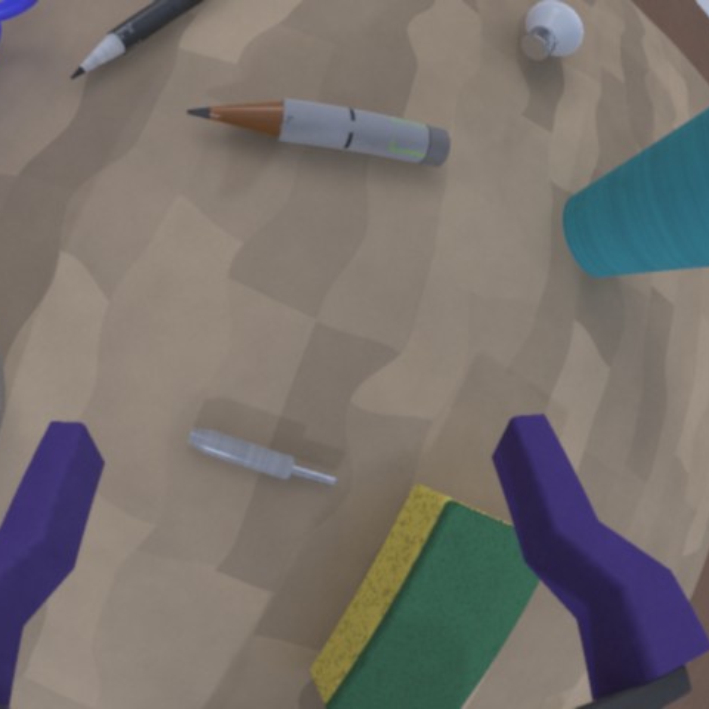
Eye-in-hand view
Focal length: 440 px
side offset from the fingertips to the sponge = right 47 millimetres
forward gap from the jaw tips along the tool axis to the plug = 32 millimetres
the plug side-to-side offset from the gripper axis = left 14 millimetres
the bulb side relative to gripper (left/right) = right
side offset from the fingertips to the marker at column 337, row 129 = right 16 millimetres
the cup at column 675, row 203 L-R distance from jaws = right 145 millimetres
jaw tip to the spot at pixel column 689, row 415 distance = 290 millimetres
